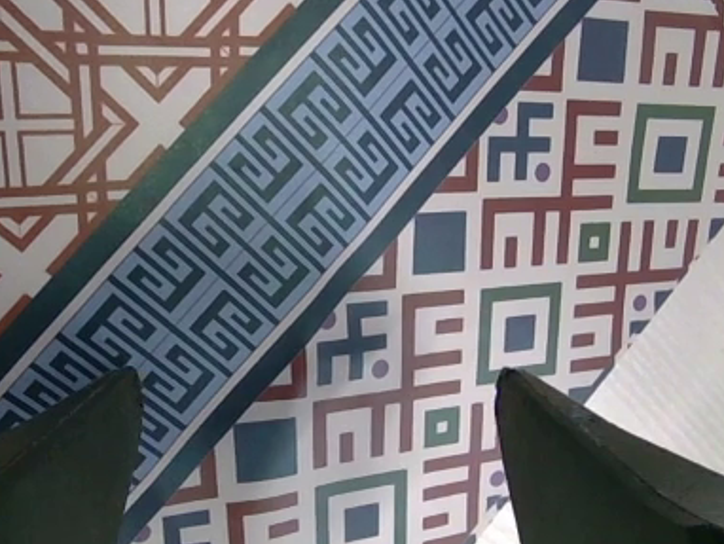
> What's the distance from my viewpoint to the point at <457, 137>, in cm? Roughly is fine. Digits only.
17
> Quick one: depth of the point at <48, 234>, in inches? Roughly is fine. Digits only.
5
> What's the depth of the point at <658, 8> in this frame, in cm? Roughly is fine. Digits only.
19
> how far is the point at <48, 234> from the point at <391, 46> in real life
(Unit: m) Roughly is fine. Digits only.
0.08
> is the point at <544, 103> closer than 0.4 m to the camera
Yes.
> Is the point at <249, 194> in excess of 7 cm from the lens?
Yes.
